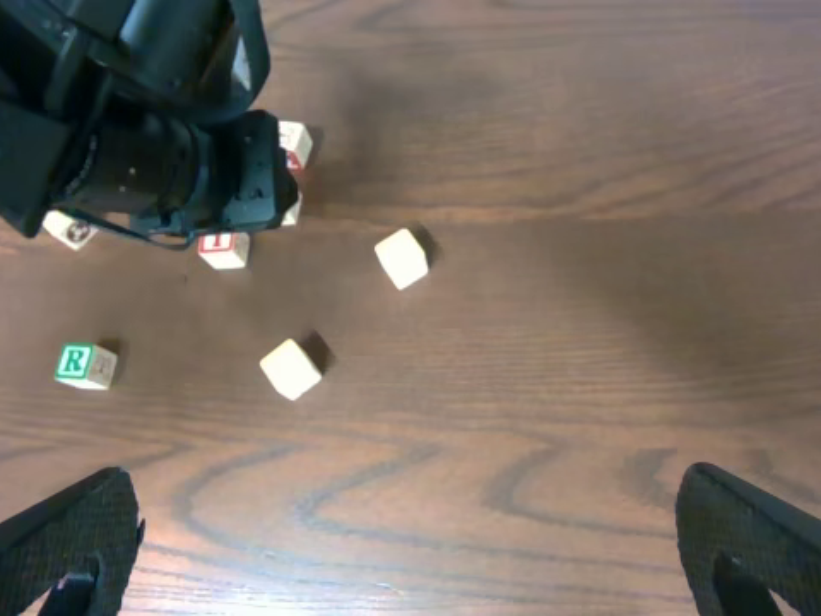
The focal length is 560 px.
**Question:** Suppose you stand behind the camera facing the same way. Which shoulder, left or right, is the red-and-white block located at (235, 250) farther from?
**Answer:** Right.

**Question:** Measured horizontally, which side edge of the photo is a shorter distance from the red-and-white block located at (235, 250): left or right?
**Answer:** Left.

